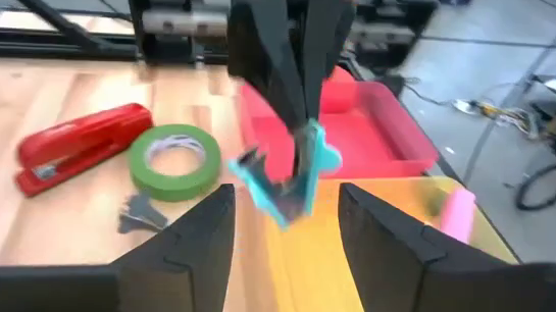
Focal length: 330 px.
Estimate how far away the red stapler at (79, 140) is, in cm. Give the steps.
Physical size ≈ 6.2 cm
Opposite edges: (70, 122), (92, 165)
Apparent size = sqrt((92 - 70)^2 + (165 - 122)^2) = 48 px
Depth = focal length * physical size / apparent size = 330 * 6.2 / 48 = 42.6 cm
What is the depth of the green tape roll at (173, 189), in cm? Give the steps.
Physical size ≈ 11.5 cm
Opposite edges: (130, 163), (220, 163)
Apparent size = 220 - 130 = 90 px
Depth = focal length * physical size / apparent size = 330 * 11.5 / 90 = 42.2 cm
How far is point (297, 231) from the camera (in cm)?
40.7
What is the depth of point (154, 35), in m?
0.207
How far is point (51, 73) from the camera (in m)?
0.567
